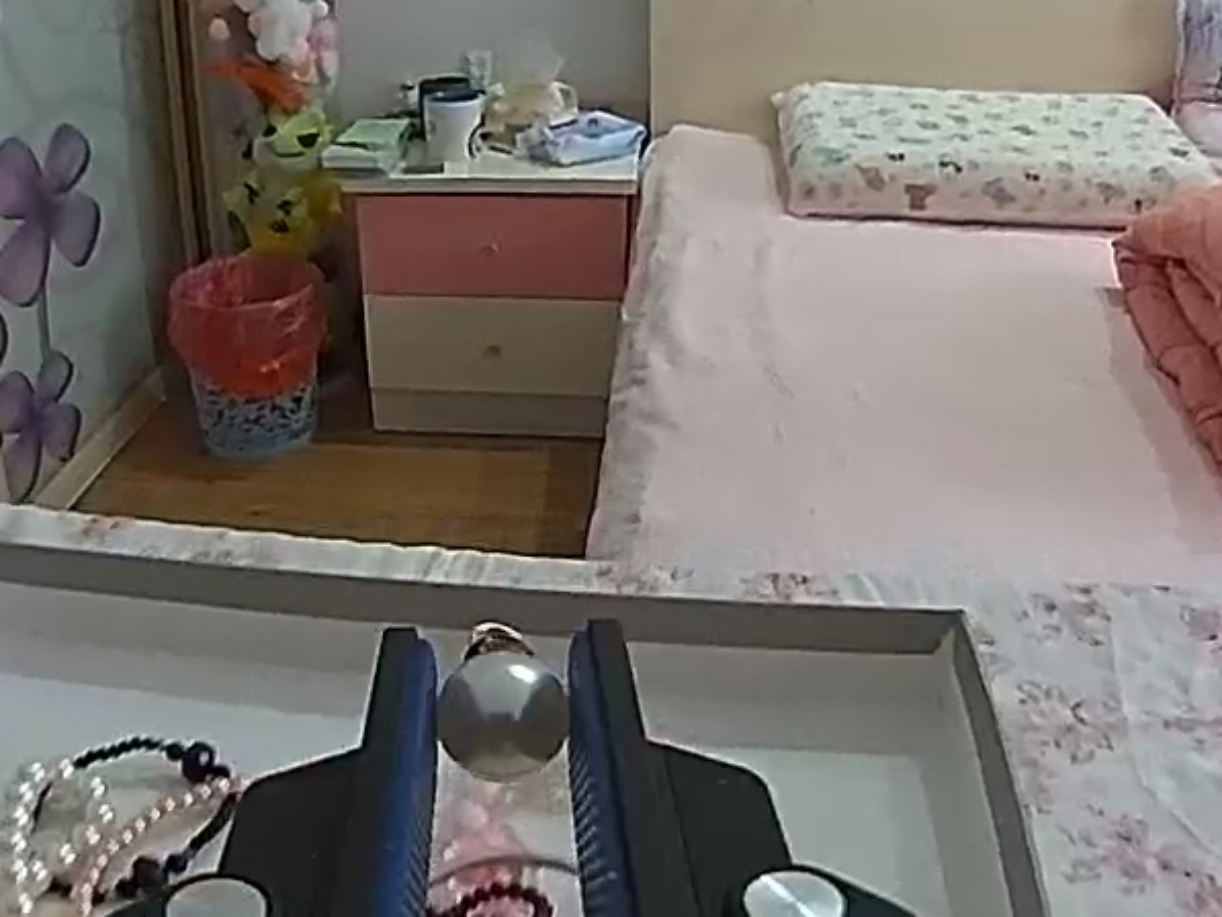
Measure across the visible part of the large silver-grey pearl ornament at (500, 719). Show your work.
Actual span ≈ 1.3 cm
Opposite edges: (468, 772), (539, 657)
Apparent span = √((539 − 468)² + (772 − 657)²) = 135 px
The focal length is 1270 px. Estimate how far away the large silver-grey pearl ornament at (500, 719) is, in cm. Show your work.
Distance from the camera = focal length × actual span ÷ apparent span = 1270 × 1.3 ÷ 135 = 12.2 cm
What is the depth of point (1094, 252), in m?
1.537
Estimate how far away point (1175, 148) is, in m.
1.681
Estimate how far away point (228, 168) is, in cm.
223.1
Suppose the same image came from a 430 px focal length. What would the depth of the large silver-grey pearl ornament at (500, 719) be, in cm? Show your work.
Distance from the camera = focal length × actual span ÷ apparent span = 430 × 1.3 ÷ 135 = 4.1 cm
